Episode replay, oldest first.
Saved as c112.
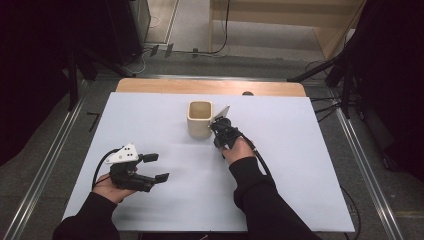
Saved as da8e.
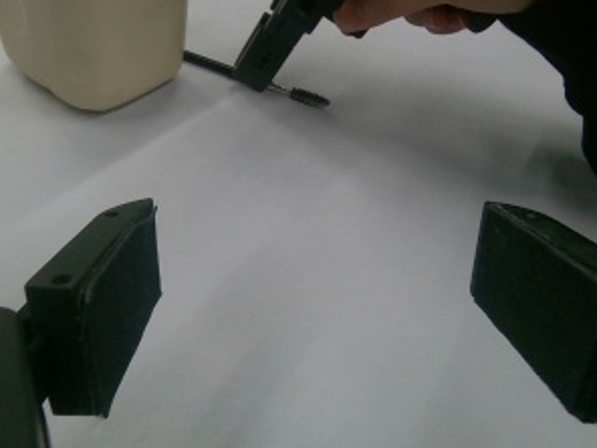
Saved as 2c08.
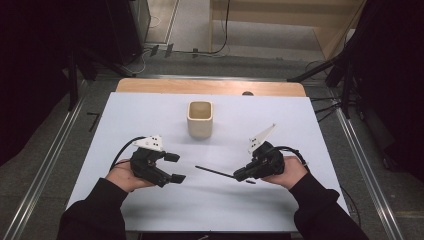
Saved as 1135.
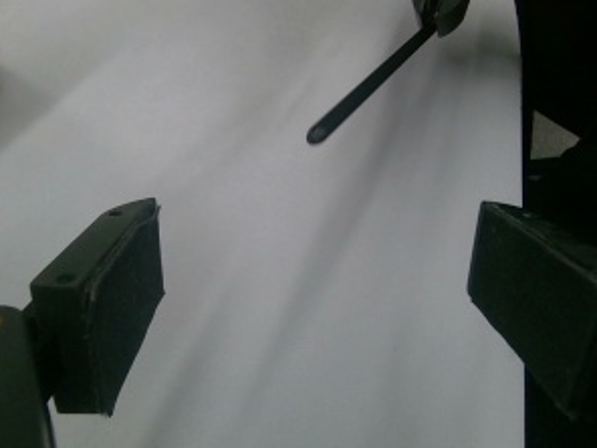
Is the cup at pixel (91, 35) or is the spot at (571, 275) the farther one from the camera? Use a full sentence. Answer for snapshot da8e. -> Comparing the spot at (571, 275) and the cup at pixel (91, 35), the more distant object is the cup at pixel (91, 35).
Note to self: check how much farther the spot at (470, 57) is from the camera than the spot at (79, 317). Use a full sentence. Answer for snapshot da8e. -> The additional distance from the camera to the spot at (470, 57), beyond the spot at (79, 317), is 0.326 metres.
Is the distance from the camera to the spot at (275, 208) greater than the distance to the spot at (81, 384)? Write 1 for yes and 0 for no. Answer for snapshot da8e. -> 1
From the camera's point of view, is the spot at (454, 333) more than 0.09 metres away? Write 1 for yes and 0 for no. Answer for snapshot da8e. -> 1
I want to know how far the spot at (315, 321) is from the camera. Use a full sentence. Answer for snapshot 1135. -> In camera coordinates, the spot at (315, 321) has a depth of 0.199 metres.
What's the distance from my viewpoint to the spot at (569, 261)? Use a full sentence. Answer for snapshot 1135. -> The spot at (569, 261) appears at a camera distance of 0.078 metres.
